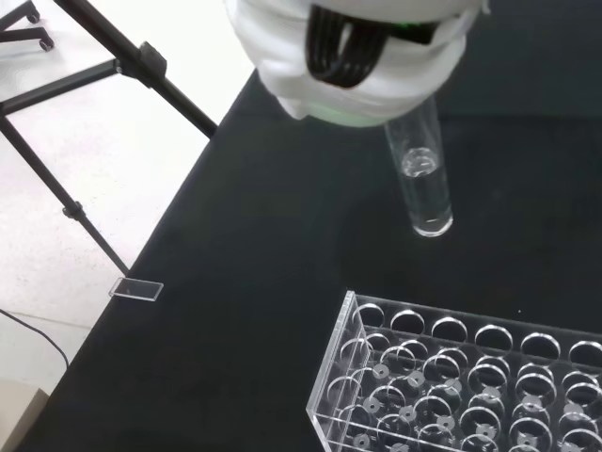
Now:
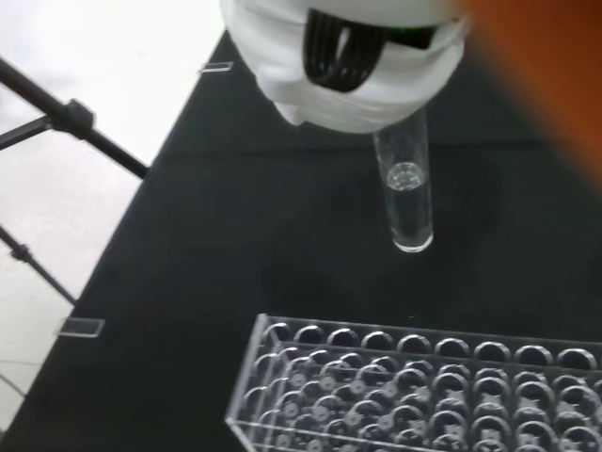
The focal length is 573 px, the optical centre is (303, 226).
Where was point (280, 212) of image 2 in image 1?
[362, 183]
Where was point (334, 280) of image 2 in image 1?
[423, 263]
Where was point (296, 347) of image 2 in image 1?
[381, 335]
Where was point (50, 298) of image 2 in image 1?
[97, 260]
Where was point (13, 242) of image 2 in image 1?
[68, 199]
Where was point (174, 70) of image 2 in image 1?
[237, 40]
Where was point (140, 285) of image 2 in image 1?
[203, 250]
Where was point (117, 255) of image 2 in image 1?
[180, 215]
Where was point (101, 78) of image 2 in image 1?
[163, 45]
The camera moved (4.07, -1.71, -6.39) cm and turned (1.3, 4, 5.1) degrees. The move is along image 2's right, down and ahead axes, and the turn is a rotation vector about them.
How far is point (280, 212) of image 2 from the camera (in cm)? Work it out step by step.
In image 1: (362, 183)
Lens distortion: small
Corrected for the turn = (362, 183) rotated by (-1.3, -4, -5.1) degrees = (318, 193)
Shift in x = 318 − 280 = 38 px
Pixels from centre = 318 − 303 = 15 px
Depth = (focal length × move right − pixels from centre × move ahead) / shift = (573 × 4.07 − 15 × (-6.39)) / 38 = (2332.11 − (-95.85)) / 38 = 2427.96 / 38 = 63.9 cm
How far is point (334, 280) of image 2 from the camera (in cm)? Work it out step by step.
In image 1: (423, 263)
Lens distortion: small
Corrected for the turn = (423, 263) rotated by (-1.3, -4, -5.1) degrees = (385, 267)
Shift in x = 385 − 334 = 51 px
Pixels from centre = 385 − 303 = 82 px
Depth = (focal length × move right − pixels from centre × move ahead) / shift = (573 × 4.07 − 82 × (-6.39)) / 51 = (2332.11 − (-523.98)) / 51 = 2856.09 / 51 = 56.0 cm
